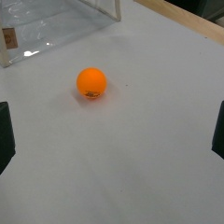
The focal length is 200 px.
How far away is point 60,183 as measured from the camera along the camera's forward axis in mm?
202

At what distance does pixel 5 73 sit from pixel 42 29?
0.139m

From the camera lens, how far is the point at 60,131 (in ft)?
0.790

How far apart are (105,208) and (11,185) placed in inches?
3.81

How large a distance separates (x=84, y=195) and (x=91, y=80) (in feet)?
0.438

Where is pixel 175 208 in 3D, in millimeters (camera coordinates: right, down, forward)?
(60, 91, 193)

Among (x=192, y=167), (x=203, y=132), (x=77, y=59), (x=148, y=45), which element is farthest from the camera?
(x=148, y=45)

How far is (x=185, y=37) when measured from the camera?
1.256 ft

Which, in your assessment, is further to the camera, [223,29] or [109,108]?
[223,29]

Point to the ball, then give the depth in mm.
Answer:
(92, 83), 253 mm

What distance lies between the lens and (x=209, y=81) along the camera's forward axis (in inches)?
12.16

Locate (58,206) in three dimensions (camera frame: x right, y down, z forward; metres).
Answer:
(-0.051, 0.090, 0.188)

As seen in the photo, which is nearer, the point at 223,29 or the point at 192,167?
the point at 192,167

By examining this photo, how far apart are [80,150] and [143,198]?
0.082 meters

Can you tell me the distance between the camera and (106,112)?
263mm

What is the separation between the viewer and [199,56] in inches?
13.70

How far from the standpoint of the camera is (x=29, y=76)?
0.997 ft

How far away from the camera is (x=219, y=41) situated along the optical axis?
1.312 ft
